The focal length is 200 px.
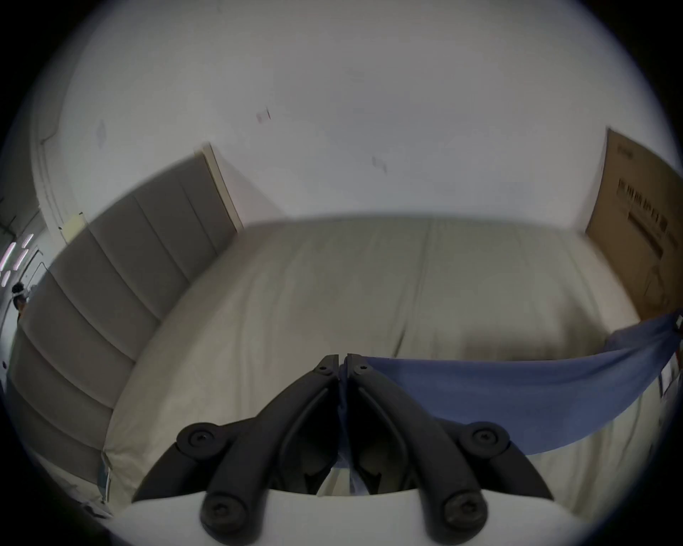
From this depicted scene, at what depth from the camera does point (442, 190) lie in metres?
0.516

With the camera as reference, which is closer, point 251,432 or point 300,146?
point 251,432

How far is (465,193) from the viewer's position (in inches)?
19.63

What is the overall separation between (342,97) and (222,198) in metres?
0.573

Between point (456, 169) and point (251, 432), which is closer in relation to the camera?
point (251, 432)

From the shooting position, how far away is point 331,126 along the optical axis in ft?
1.576

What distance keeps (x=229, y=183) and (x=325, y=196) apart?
1.317ft

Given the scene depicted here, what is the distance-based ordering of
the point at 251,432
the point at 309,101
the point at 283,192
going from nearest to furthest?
the point at 251,432 < the point at 309,101 < the point at 283,192

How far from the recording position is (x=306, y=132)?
1.648ft

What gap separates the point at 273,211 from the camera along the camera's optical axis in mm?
697

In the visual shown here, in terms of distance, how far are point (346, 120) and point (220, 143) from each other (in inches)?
18.80

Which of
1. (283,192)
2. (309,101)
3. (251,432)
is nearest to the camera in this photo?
(251,432)

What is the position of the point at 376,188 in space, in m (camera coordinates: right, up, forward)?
(0.103, 0.256, 0.569)

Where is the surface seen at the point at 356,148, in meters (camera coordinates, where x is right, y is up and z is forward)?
(0.042, 0.361, 0.506)

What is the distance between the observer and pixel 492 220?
51.6cm

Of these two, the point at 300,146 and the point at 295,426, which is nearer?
the point at 295,426

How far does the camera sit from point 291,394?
6.9 centimetres

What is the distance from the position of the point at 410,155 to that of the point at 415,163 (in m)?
0.027

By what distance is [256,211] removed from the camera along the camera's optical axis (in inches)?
28.08

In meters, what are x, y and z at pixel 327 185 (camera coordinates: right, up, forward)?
(-0.044, 0.278, 0.597)

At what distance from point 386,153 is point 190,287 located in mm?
732

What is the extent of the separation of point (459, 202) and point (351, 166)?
1.123ft

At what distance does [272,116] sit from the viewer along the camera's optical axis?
0.482m
